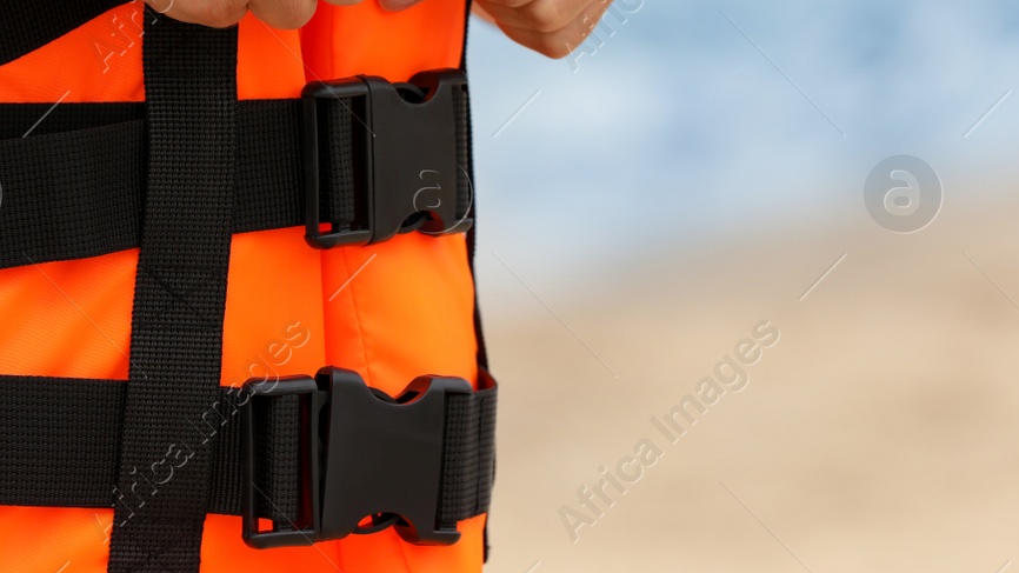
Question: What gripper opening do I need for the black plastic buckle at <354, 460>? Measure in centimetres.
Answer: approximately 5.1 cm

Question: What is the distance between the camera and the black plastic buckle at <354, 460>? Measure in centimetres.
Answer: approximately 69.9 cm

